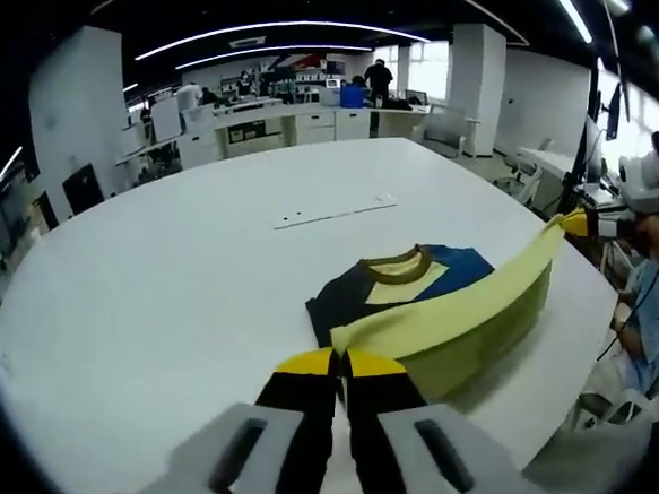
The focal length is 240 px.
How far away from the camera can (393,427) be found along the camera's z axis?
0.173 feet

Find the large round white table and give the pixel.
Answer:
(167, 288)

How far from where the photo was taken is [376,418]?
5.9 cm

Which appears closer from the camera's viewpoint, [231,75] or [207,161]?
[207,161]

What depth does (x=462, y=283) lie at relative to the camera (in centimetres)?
34.9

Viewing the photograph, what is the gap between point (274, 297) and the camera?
0.352m

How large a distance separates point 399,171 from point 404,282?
0.493 m

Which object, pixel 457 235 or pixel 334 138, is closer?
pixel 457 235

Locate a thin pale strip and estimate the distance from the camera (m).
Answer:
[335, 213], 0.529 m

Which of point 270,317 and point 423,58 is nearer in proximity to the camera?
point 270,317

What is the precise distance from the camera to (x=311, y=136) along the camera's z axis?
7.151 feet

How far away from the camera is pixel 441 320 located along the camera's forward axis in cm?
14.8

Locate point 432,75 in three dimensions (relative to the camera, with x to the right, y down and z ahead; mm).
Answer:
(2392, -4077, 4168)

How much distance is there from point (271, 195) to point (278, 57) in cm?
672.7

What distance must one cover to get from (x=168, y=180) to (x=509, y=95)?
565.7cm

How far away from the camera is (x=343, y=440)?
7.56 inches

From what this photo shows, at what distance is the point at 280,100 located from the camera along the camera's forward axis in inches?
162.96

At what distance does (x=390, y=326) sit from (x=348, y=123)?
8.106 ft

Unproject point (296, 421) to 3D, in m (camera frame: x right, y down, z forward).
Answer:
(-0.010, 0.053, 0.058)

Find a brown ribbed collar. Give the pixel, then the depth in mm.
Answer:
(399, 265), 389 mm

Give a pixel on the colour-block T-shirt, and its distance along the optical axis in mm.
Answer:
(416, 288), 346 mm
